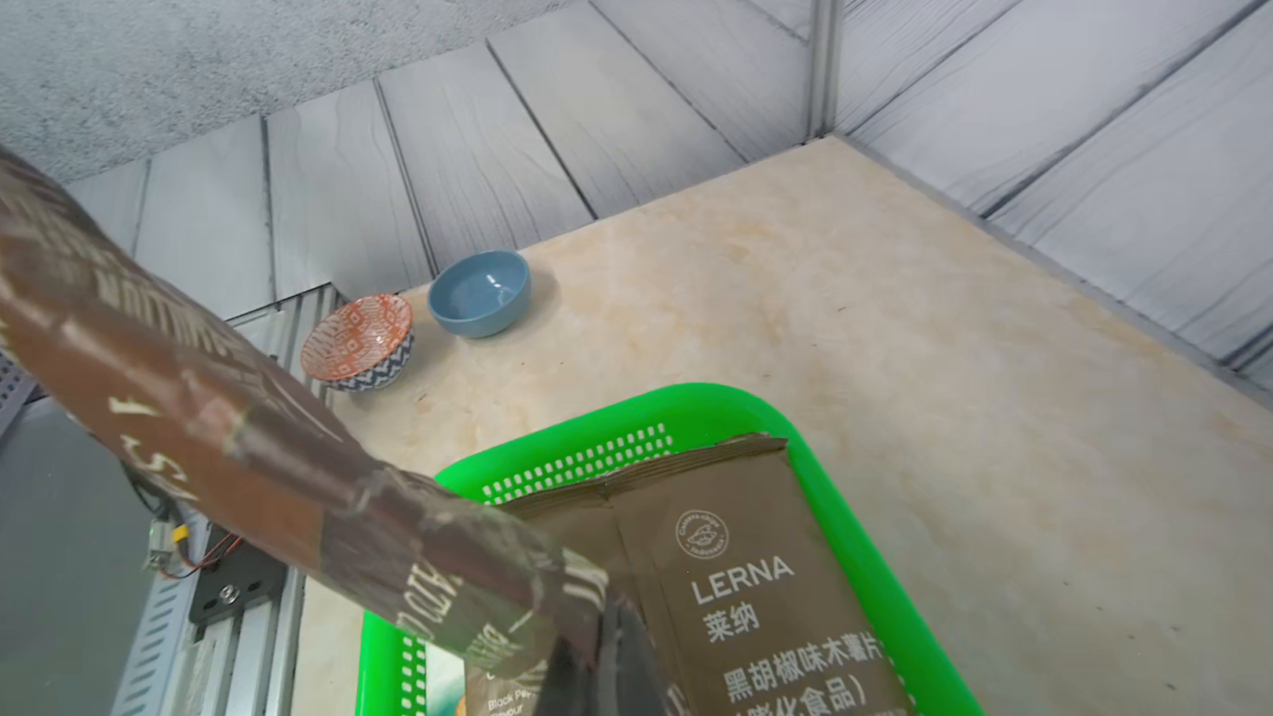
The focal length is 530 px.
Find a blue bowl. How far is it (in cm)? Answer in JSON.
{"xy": [481, 293], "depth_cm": 59.3}
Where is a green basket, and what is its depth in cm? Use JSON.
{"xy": [685, 417], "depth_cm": 35.1}
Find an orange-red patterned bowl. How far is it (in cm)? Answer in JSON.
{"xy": [355, 352], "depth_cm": 52.1}
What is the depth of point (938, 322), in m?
0.46
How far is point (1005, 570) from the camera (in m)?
0.33
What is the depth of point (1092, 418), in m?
0.38
